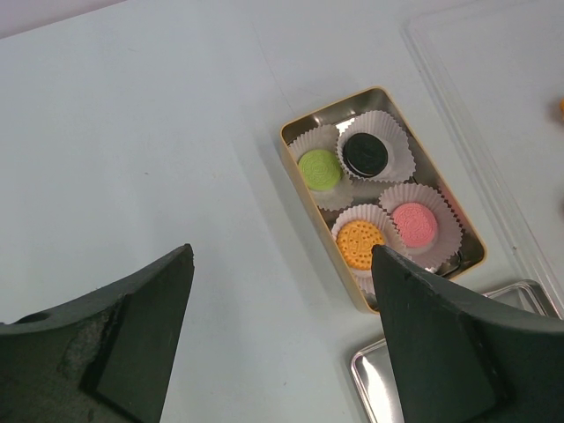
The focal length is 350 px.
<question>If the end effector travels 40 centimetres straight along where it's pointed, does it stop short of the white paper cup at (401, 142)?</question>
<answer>no</answer>
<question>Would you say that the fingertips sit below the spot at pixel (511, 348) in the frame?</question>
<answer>No.</answer>
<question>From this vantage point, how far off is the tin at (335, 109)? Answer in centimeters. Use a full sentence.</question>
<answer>The range from the camera to the tin at (335, 109) is 34.2 centimetres.</answer>
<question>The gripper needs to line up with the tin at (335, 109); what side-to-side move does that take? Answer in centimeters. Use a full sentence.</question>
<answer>The sideways correction needed to align the end effector with the tin at (335, 109) is 5.3 centimetres to the right.</answer>
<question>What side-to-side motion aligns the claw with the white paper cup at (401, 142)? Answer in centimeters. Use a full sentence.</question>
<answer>I need to move sideways to line up with the white paper cup at (401, 142), and the move is 11.6 centimetres to the right.</answer>
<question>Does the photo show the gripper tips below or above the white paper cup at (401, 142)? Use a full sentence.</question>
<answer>In the photo, the gripper tips are below the white paper cup at (401, 142).</answer>
